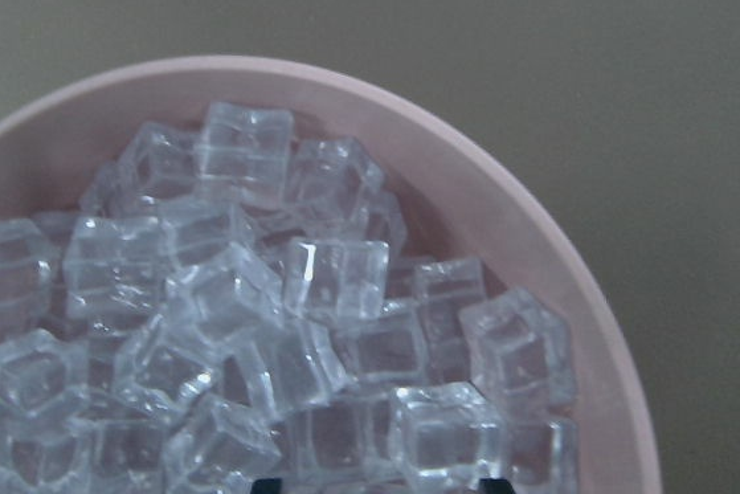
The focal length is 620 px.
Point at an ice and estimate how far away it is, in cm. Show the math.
Pixel: (518, 341)
Edges: (507, 292), (533, 416)
Apparent span = √((533 - 507)² + (416 - 292)²) = 127 px
Real span ≈ 3.1 cm
Distance from the camera = focal length × real span / apparent span = 620 × 3.1 / 127 = 15.1 cm
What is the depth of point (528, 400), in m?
0.155
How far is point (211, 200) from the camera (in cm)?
16.9
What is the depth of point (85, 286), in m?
0.168
